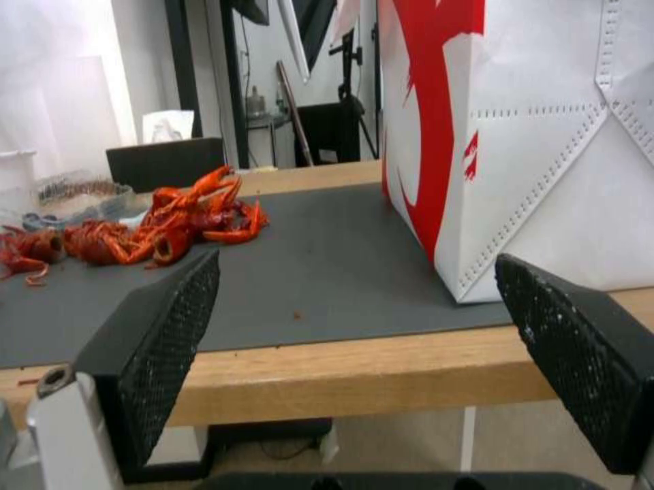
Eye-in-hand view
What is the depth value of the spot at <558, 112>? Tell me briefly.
The spot at <558, 112> has a depth from the camera of 203 mm.
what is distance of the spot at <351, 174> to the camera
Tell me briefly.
Relative to the camera, the spot at <351, 174> sits at a depth of 671 mm.
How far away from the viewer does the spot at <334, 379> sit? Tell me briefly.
The camera is separated from the spot at <334, 379> by 190 mm.
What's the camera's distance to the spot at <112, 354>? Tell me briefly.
Looking through the camera, the spot at <112, 354> is about 72 mm away.
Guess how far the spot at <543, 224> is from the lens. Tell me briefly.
In camera coordinates, the spot at <543, 224> has a depth of 218 mm.
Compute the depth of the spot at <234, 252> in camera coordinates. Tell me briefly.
The range from the camera to the spot at <234, 252> is 365 mm.
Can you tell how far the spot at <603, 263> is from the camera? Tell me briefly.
From the viewpoint of this photo, the spot at <603, 263> is 226 mm away.
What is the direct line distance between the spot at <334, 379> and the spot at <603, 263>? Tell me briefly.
A string stretched from the spot at <334, 379> to the spot at <603, 263> would measure 195 mm.
